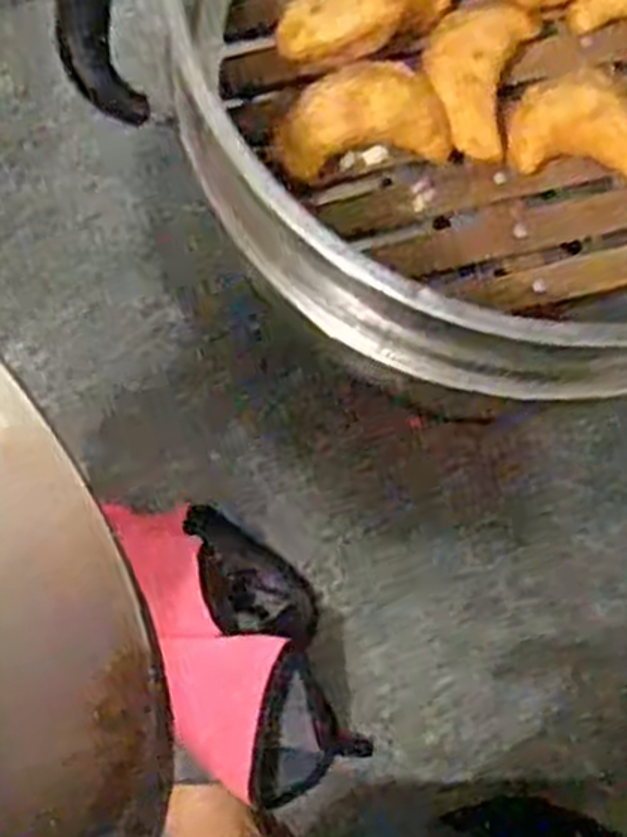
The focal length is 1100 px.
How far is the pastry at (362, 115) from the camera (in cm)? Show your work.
Endpoints: (273, 146), (446, 118)
Actual size ≈ 7.9 cm
Apparent size = √((446 − 273)² + (146 − 118)²) = 175 px
Depth = focal length × actual size ÷ apparent size = 1100 × 7.9 ÷ 175 = 49.7 cm
